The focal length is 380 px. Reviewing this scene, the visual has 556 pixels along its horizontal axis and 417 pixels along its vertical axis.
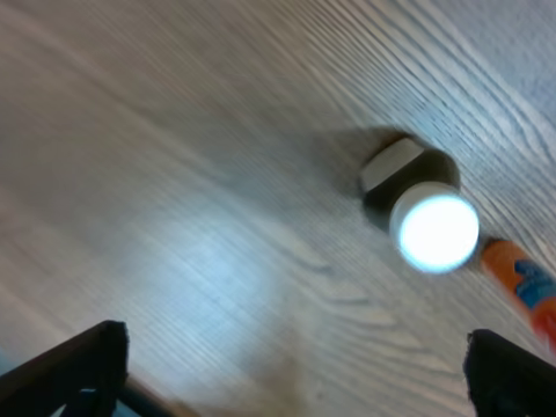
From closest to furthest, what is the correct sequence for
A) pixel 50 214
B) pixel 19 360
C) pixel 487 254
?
pixel 487 254, pixel 50 214, pixel 19 360

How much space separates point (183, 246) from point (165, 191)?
0.042 metres

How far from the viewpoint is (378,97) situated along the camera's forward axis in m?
0.225

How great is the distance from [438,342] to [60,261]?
29.3 cm

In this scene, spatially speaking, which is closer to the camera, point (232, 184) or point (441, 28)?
point (441, 28)

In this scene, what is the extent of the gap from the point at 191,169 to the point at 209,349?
5.75 inches

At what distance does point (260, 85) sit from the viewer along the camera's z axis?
23.3 centimetres

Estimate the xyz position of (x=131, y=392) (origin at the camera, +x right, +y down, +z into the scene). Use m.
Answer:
(-0.125, 0.157, 0.325)

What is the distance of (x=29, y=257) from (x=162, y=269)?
4.25 inches

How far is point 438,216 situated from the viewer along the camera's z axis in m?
0.133

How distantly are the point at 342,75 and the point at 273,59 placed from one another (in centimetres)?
4.2

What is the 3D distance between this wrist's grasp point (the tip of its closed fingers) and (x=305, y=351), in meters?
0.211

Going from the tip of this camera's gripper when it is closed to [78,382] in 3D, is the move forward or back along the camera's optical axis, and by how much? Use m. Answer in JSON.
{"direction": "back", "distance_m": 0.018}

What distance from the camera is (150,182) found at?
26.4 cm

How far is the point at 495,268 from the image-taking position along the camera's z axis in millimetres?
227

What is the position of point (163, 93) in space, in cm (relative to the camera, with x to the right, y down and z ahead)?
(-7.3, -7.4, 24.3)

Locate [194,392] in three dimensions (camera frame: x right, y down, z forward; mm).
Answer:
(-71, 155, 319)

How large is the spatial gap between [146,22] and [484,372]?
24.7cm

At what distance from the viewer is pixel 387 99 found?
225 mm

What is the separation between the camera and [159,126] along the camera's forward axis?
25.1 centimetres

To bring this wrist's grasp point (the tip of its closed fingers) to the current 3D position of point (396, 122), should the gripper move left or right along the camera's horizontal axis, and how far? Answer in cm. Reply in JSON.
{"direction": "right", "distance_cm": 6.9}

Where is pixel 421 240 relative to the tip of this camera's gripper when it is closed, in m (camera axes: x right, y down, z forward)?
(0.049, -0.022, 0.042)

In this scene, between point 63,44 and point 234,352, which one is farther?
point 234,352

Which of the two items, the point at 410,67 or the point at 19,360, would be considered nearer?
the point at 410,67

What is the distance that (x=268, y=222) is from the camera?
0.857 ft

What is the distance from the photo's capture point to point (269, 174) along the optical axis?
0.821ft

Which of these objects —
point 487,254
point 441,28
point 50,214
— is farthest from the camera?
point 50,214
